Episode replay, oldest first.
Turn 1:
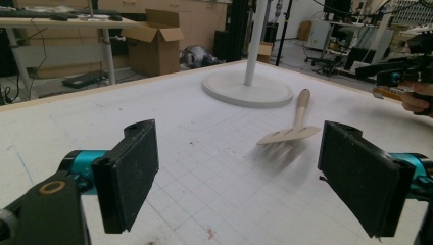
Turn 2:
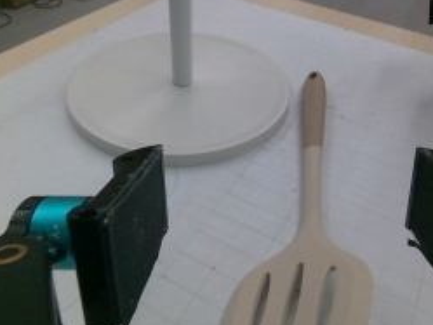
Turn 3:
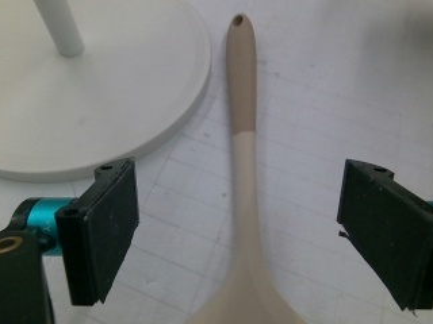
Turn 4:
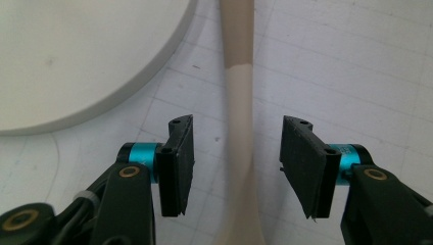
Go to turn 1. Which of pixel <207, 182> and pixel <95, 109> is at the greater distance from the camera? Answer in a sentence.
It's pixel <95, 109>.
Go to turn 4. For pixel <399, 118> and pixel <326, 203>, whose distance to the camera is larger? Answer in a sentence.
The farther one is pixel <399, 118>.
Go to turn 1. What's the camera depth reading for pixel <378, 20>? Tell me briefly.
About 348.3 cm.
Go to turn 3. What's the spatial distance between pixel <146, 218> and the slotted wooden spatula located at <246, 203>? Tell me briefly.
~6.0 cm
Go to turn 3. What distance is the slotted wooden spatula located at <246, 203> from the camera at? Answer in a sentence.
The camera is 17.9 cm from the slotted wooden spatula located at <246, 203>.
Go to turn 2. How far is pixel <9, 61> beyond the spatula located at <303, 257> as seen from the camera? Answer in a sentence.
Pixel <9, 61> is 19.3 cm farther back.
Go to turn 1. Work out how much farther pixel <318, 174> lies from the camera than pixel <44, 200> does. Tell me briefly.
Around 22.1 cm, I think.
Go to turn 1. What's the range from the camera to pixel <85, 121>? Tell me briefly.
Around 33.6 cm.
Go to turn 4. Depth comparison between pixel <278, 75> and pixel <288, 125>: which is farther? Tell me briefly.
Farther: pixel <278, 75>
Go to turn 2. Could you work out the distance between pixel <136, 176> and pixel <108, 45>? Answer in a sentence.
I get 38.9 cm.
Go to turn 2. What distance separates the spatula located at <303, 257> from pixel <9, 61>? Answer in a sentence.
I get 37.8 cm.
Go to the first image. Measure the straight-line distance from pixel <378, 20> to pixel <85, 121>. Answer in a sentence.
It comes to 448.7 cm.
